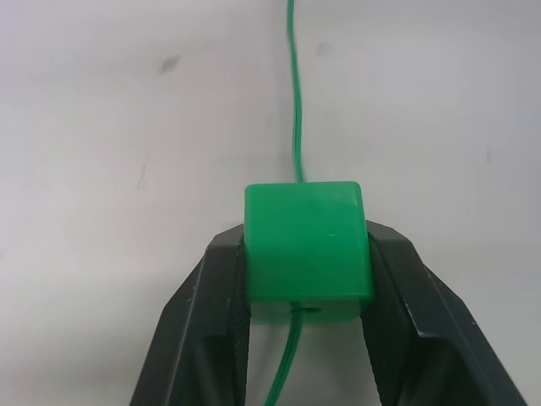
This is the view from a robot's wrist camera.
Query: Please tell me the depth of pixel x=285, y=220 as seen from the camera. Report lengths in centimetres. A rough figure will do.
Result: About 8 centimetres.
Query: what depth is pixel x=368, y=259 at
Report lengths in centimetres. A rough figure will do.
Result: About 8 centimetres.
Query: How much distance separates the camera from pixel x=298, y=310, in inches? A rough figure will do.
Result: About 3 inches.
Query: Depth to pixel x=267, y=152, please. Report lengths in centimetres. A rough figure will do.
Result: About 12 centimetres.
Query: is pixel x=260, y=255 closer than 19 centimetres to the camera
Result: Yes.
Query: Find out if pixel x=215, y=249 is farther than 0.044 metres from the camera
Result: Yes.
